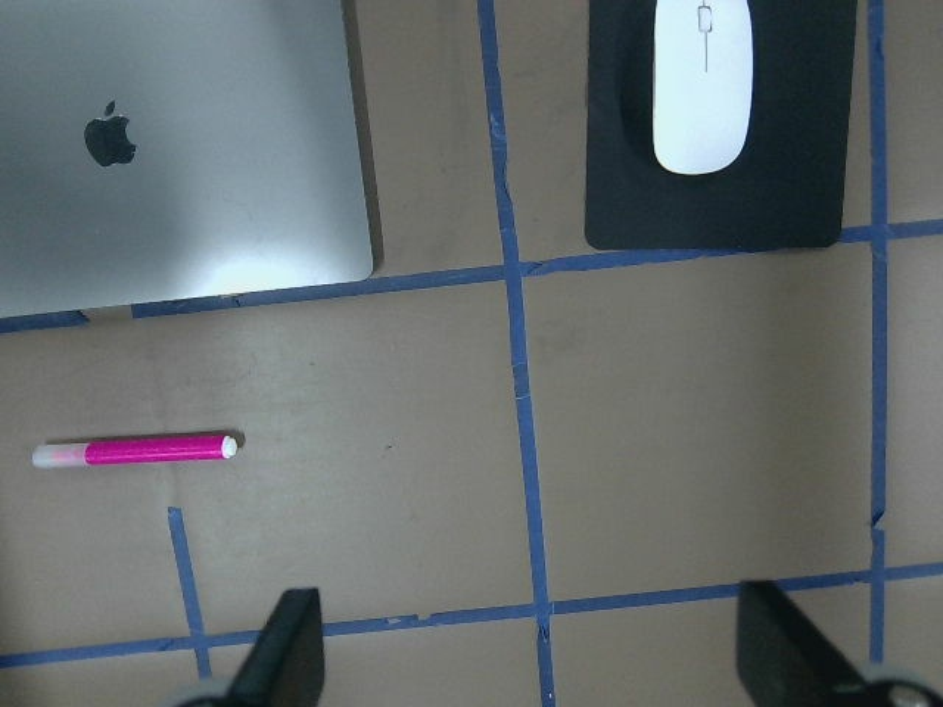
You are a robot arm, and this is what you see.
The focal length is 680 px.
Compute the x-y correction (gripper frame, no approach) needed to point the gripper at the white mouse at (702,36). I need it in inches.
right by 4.8 and up by 8.8
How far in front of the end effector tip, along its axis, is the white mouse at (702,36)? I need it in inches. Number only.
10.4
